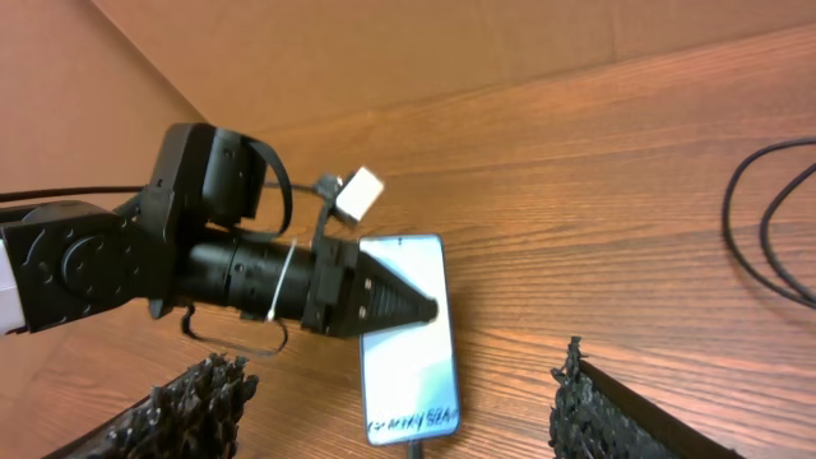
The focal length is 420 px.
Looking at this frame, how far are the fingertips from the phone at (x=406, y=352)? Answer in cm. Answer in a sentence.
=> It measures 23.0 cm.
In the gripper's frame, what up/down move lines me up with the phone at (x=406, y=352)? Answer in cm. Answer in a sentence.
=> The gripper should go 14.7 cm down.
